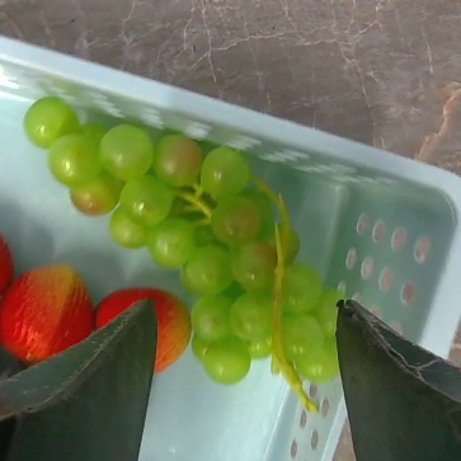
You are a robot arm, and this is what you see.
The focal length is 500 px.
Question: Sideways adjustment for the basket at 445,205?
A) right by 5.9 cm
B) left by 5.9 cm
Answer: A

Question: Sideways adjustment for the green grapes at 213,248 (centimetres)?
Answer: left by 1.2 cm

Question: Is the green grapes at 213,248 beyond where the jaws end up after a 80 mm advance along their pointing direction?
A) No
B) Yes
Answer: A

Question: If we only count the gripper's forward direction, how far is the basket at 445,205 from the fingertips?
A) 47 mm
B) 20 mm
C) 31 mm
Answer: B

